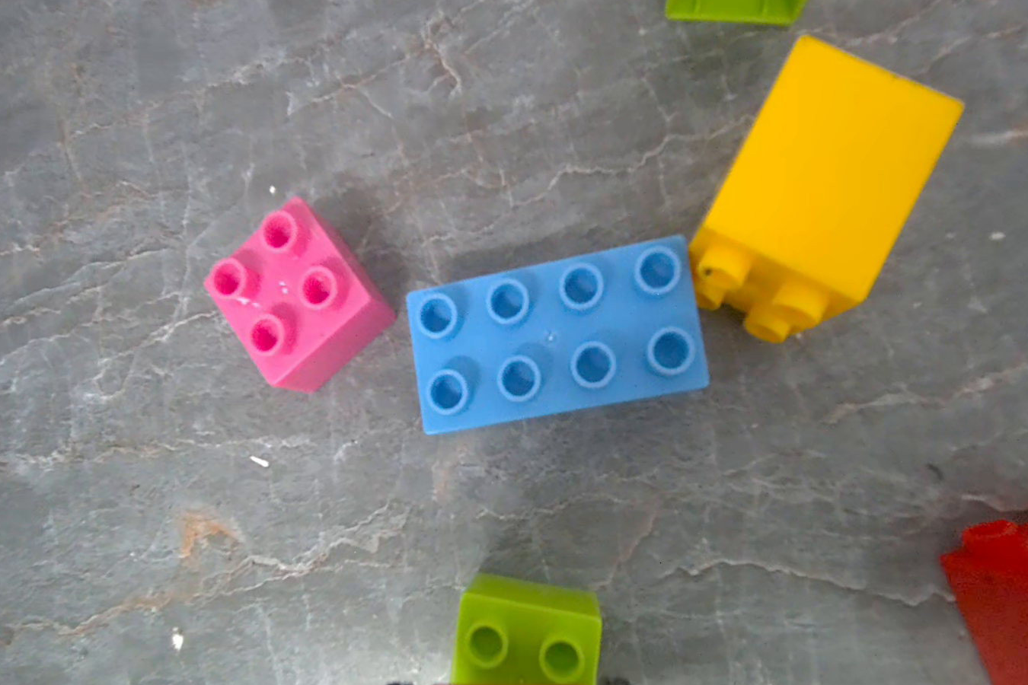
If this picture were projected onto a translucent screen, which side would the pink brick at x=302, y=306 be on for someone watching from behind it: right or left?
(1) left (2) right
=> 2
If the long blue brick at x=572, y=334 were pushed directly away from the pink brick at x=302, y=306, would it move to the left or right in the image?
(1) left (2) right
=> 2
